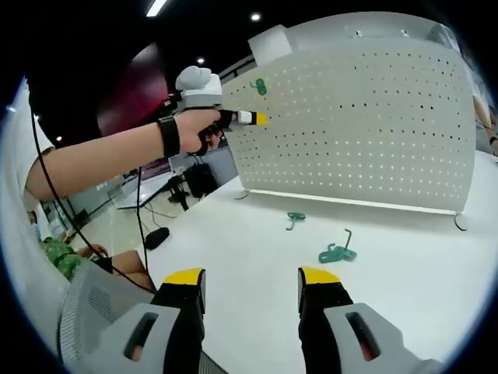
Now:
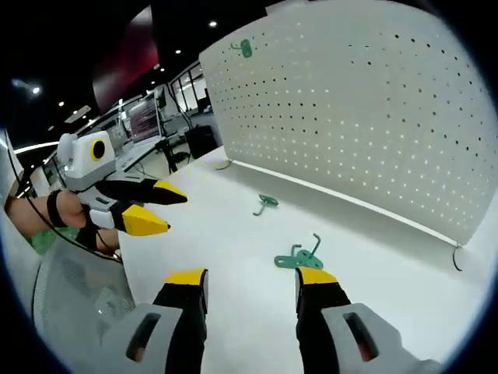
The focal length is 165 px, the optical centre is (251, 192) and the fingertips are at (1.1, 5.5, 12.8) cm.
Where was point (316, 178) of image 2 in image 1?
[331, 192]
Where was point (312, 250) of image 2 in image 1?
[345, 244]
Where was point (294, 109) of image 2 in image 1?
[307, 137]
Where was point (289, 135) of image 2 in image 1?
[304, 160]
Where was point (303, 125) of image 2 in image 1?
[316, 149]
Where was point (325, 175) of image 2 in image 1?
[338, 188]
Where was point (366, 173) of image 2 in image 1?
[371, 178]
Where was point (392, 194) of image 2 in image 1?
[394, 189]
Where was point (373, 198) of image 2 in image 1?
[381, 197]
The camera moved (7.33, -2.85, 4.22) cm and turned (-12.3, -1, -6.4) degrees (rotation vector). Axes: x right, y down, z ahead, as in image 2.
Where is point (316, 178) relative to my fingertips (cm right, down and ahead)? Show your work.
In image 1: (331, 192)
Lens distortion: too large to triangulate
Estimated depth ≈ 32.8 cm
Right of the camera ≈ 13.6 cm
Down from the camera ≈ -3.0 cm
Offset = (right, down, depth) - fingertips = (13.6, -3.0, 32.8) - (1.1, 5.5, 12.8) = (12.5, -8.5, 20.0) cm
Between the fingers? no
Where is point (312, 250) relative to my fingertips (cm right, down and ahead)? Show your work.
In image 1: (345, 244)
Lens distortion: too large to triangulate
Estimated depth ≈ 22.8 cm
Right of the camera ≈ 9.3 cm
Down from the camera ≈ 8.8 cm
Offset = (right, down, depth) - fingertips = (9.3, 8.8, 22.8) - (1.1, 5.5, 12.8) = (8.2, 3.3, 10.0) cm
Between the fingers? no
